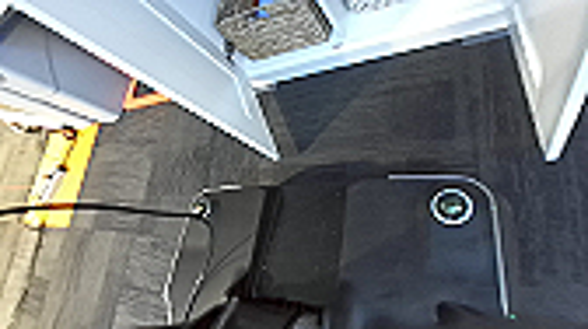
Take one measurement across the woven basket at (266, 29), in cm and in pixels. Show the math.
Physical size ≈ 35.8 cm
Edges: (218, 29), (330, 29)
Size in pixels = 330 − 218 = 112 px
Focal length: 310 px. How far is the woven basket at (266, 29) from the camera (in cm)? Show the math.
Distance = focal length × physical size ÷ size in pixels = 310 × 35.8 ÷ 112 = 99.1 cm
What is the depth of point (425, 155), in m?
0.80
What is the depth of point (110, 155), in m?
1.60
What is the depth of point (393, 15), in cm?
87.2
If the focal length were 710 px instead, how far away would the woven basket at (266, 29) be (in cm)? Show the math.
Distance = focal length × physical size ÷ size in pixels = 710 × 35.8 ÷ 112 = 226.9 cm
